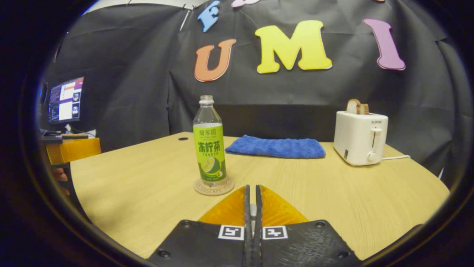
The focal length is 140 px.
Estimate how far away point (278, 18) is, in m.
0.604
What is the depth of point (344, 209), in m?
0.176
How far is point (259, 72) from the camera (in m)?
0.687
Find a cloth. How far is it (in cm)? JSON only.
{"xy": [284, 148], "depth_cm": 51.3}
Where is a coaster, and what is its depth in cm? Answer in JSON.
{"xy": [201, 188], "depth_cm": 26.9}
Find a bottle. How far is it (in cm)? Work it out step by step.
Pixel: (208, 125)
Opposite edges: (194, 143), (223, 140)
Size in the image = √((223 − 194)² + (143 − 140)²) = 29 px
True size ≈ 5.7 cm
Depth = focal length × true size / size in the image = 140 × 5.7 / 29 = 27.5 cm
